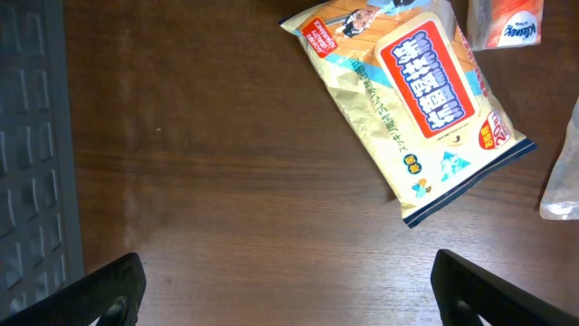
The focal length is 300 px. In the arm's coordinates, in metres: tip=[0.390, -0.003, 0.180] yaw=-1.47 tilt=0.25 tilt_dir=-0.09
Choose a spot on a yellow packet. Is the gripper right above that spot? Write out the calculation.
Yellow packet: pixel (384, 45)
Spot straight below the gripper: (280, 157)
Gap right in the image ≈ 0.082 m
Gap up in the image ≈ 0.096 m
Image right, in the arm's axes = (cos(yaw), sin(yaw)) = (cos(-1.47), sin(-1.47)) = (0.101, -0.995)
Image up, in the arm's axes = (-sin(yaw), cos(yaw)) = (0.995, 0.101)
Move = gap right · image right + gap up · image up = 0.082 · (0.101, -0.995) + 0.096 · (0.995, 0.101) = (0.104, -0.072) m
New position = tip + move = (0.390, -0.003) + (0.104, -0.072) = (0.494, -0.075) m
Distance to move = √(0.104² + (-0.072)²) = 0.126 m
Lined up (within 0.02 m)? 0.126 ≥ 0.02, so no
